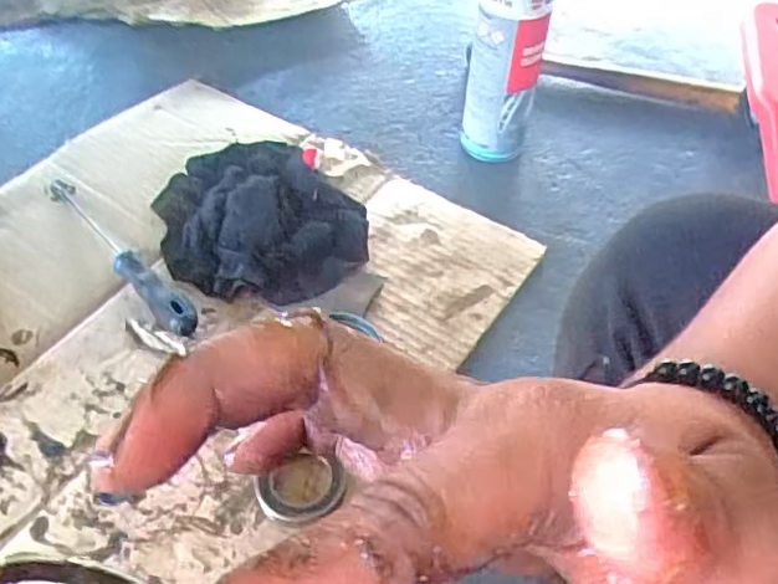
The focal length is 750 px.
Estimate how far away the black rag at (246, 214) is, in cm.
67.0
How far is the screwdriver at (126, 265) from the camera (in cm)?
63.5
